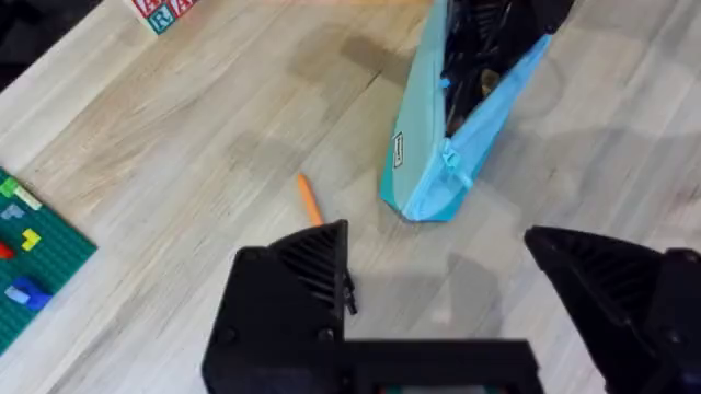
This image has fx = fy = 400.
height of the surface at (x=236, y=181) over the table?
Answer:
0.0 cm
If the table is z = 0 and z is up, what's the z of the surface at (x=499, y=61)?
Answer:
8.5 cm
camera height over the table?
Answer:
38.7 cm
